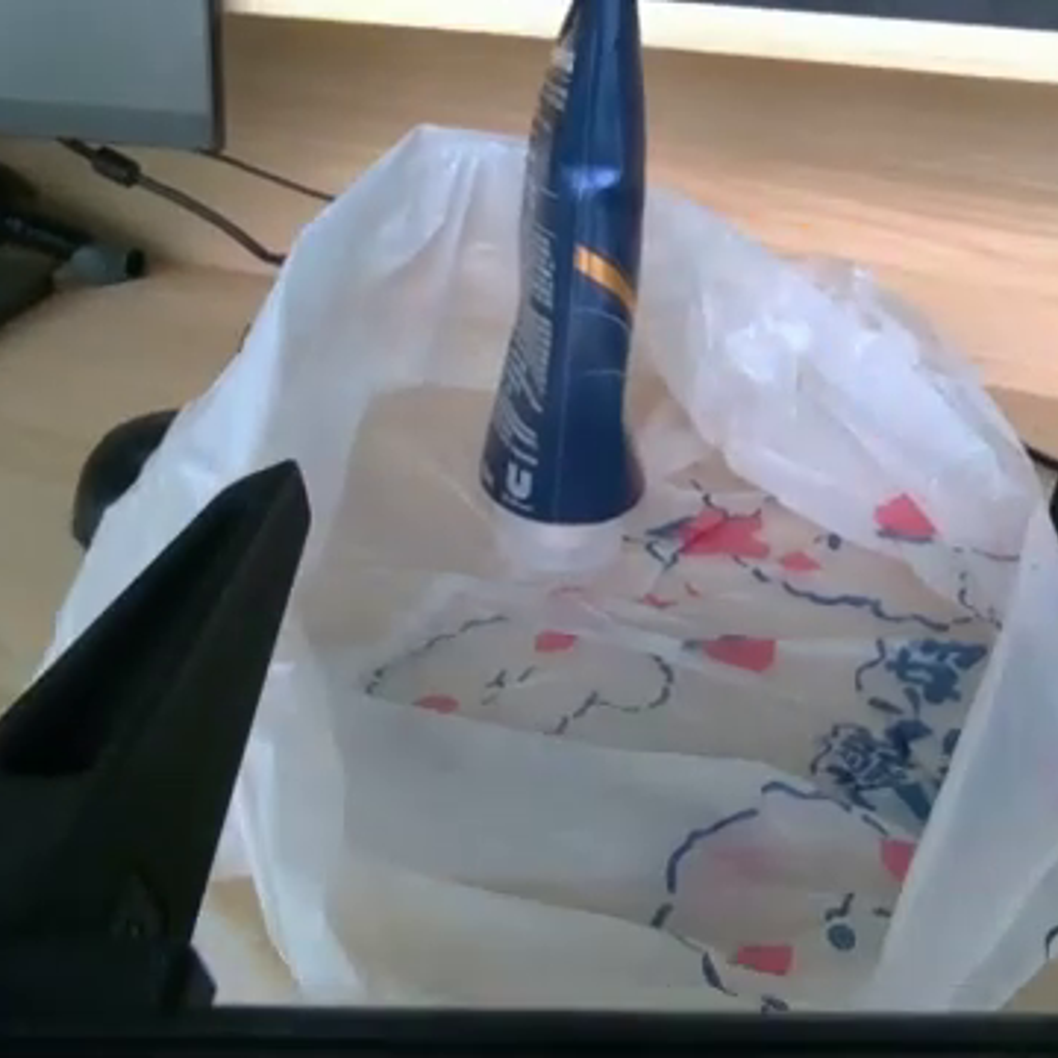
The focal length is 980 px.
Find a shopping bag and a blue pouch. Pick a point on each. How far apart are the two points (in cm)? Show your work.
Shopping bag: pixel (680, 733), depth ≈ 27.3 cm
Blue pouch: pixel (571, 280), depth ≈ 27.2 cm
Difference across the image ≈ 13.0 cm
Depth difference = 27.3 − 27.2 = 0.1 cm
Straight-line distance = √(difference across the image² + depth difference²) = √(13.0² + 0.1²) = 13.0 cm
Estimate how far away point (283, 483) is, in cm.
11.3
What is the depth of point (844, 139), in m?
0.492
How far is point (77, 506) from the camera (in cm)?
34.6
